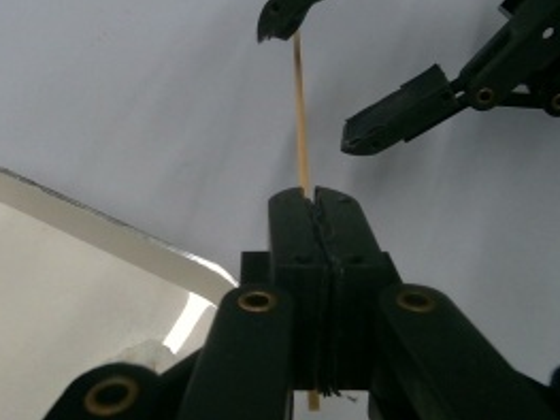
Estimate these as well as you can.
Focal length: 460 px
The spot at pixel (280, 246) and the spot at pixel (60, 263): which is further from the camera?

spot at pixel (60, 263)

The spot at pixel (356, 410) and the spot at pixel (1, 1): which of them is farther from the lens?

spot at pixel (1, 1)

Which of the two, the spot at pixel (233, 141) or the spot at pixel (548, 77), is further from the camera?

spot at pixel (233, 141)

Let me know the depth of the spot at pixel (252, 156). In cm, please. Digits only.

20.2

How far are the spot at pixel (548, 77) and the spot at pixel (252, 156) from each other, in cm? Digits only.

11.3

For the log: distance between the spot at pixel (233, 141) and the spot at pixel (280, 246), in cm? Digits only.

12.8

